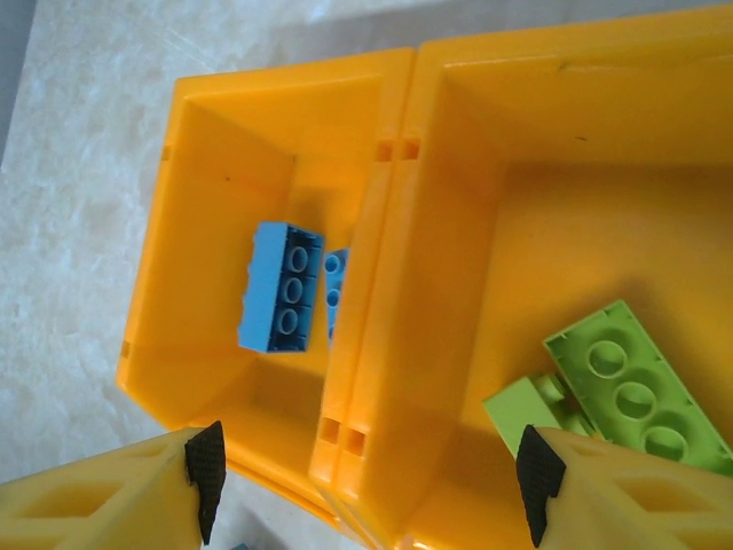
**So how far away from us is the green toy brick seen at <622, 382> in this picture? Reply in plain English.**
The estimated depth of the green toy brick seen at <622, 382> from the camera is 0.156m.

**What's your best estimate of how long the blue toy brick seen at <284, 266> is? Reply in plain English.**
Taking its longest dimension, the blue toy brick seen at <284, 266> measures about 0.063m.

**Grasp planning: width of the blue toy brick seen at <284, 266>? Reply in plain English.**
The blue toy brick seen at <284, 266> is roughly 0.035m across.

